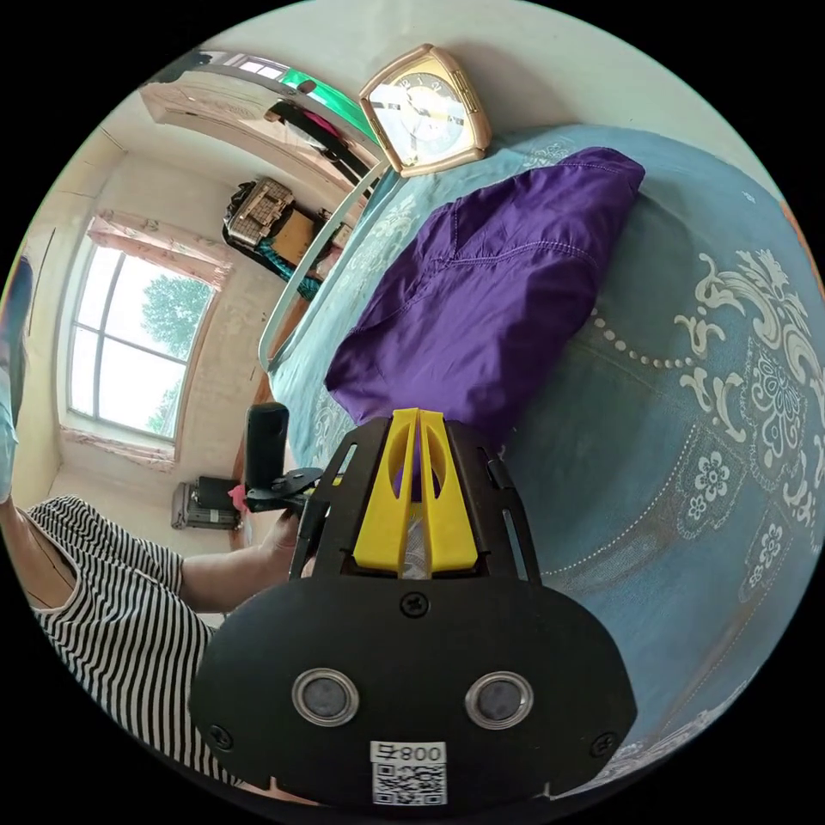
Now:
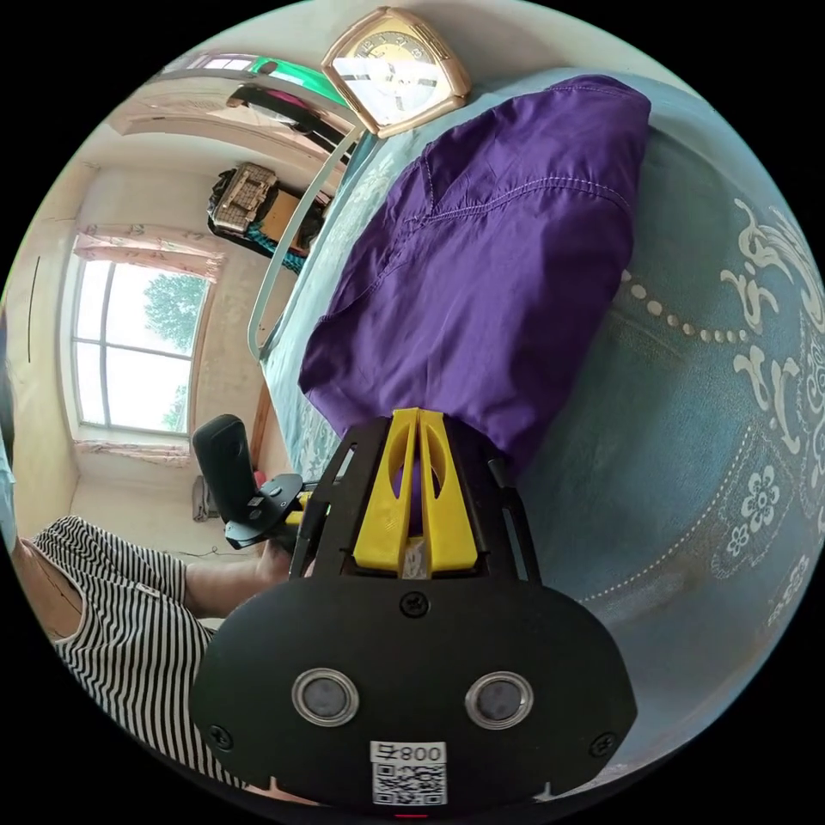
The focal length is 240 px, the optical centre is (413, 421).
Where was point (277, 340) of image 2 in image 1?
[288, 354]
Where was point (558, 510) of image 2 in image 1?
[551, 490]
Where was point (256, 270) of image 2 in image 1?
[261, 284]
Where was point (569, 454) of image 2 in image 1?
[557, 448]
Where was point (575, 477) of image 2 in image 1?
[562, 464]
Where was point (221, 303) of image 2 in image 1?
[223, 312]
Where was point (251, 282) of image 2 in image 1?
[255, 295]
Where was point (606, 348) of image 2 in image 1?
[583, 374]
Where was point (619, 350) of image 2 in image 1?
[592, 375]
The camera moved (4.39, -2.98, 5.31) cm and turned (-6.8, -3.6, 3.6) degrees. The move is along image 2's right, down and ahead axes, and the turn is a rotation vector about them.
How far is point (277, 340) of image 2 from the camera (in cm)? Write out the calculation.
In image 1: (288, 354)
Lens distortion: too large to triangulate
Depth ≈ 68.3 cm
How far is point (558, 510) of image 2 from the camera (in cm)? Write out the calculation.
In image 1: (551, 490)
Lens distortion: too large to triangulate
Depth ≈ 14.4 cm
